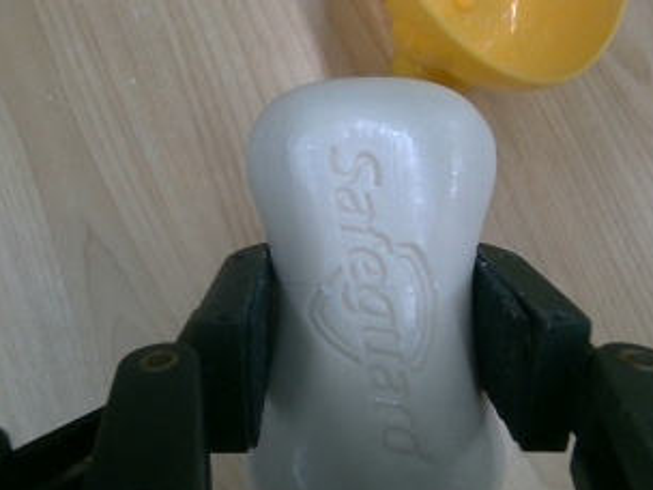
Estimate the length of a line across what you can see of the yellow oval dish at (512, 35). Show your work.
True size ≈ 5.8 cm
Opposite edges: (396, 45), (606, 45)
Size in the image = 606 − 396 = 210 px
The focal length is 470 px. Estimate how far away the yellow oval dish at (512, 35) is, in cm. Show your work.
Distance from the camera = focal length × true size / size in the image = 470 × 5.8 / 210 = 13.0 cm
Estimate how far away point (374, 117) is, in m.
0.083
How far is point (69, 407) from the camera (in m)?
0.156
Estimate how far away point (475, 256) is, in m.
0.092
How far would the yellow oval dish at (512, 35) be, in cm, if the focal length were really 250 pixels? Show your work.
Distance from the camera = focal length × true size / size in the image = 250 × 5.8 / 210 = 6.9 cm
